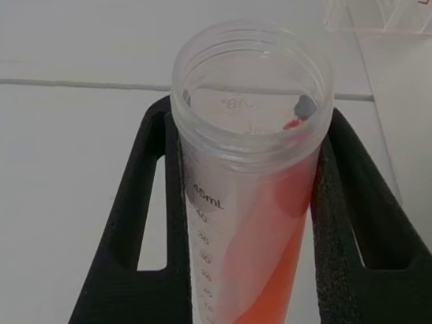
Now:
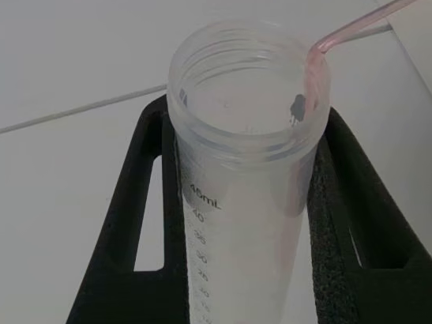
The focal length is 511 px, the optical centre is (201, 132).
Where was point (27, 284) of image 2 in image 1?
out of view
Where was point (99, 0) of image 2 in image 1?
out of view
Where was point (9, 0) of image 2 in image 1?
out of view
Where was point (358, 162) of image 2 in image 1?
on the gripper
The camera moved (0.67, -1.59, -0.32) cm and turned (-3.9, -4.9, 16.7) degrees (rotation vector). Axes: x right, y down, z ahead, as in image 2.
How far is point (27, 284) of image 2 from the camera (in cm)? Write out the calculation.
In image 1: out of view, so can't triangulate
Depth ≈ 33.1 cm
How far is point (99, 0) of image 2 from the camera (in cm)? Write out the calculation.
In image 1: out of view, so can't triangulate
Depth ≈ 44.4 cm
